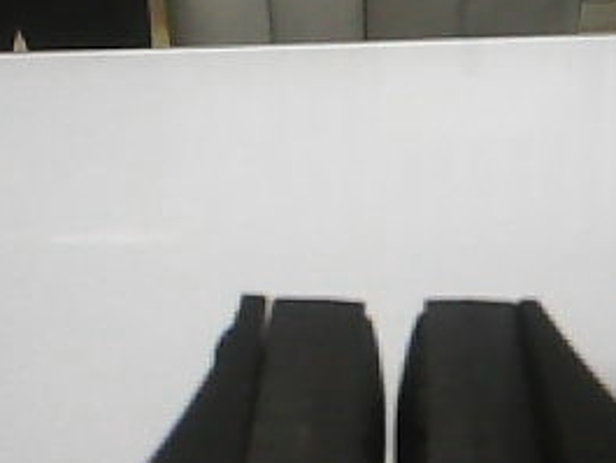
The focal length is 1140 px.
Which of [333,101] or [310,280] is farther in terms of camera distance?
[333,101]

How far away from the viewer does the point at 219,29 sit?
1.219 meters

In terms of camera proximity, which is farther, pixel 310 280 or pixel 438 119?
pixel 438 119

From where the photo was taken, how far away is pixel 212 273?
21.69 inches

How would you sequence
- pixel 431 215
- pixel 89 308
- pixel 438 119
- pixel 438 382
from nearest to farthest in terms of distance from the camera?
pixel 438 382, pixel 89 308, pixel 431 215, pixel 438 119

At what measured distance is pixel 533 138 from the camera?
0.685m

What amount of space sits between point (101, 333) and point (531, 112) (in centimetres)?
34.0

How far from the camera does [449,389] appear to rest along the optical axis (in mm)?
97

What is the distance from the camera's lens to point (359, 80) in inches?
31.30

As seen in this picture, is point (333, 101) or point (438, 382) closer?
point (438, 382)

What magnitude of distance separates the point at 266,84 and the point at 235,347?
70.6 centimetres

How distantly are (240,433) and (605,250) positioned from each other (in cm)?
48.8

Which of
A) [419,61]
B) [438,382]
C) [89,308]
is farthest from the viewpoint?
[419,61]

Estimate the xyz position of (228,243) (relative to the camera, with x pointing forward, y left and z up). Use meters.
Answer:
(0.580, 0.039, -0.005)

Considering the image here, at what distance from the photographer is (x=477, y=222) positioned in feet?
1.931

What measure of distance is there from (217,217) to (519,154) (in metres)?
0.185

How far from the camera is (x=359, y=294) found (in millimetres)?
527

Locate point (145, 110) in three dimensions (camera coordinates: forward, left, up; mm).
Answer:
(759, 107, 80)

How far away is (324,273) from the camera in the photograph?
546 millimetres

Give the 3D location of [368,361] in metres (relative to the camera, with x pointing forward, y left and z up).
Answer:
(0.100, -0.005, -0.011)

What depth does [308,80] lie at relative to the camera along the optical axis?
799 millimetres

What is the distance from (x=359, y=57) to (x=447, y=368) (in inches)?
29.82

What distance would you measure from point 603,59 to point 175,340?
450 mm
